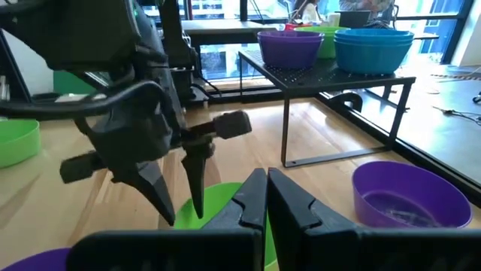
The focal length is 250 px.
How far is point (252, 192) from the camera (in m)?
0.079
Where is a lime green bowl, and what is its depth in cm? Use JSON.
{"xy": [19, 130], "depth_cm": 46.6}
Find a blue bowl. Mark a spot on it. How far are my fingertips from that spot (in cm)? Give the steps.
Where the fingertips would meet: pixel (268, 178), depth ≈ 10.9 cm
Blue bowl: pixel (363, 59), depth ≈ 37.3 cm
Ahead = object depth - fingertip depth = 37.3 - 10.9 = 26.4 cm
Right of the fingertips ≈ 17.2 cm
Down from the fingertips ≈ -13.7 cm
Total distance = sqrt(ahead^2 + right^2 + down^2) = sqrt(26.4^2 + 17.2^2 + (-13.7)^2) = 34.4 cm
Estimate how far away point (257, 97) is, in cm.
67.1
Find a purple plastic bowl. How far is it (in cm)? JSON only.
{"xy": [404, 196], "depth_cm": 32.8}
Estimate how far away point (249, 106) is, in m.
0.638
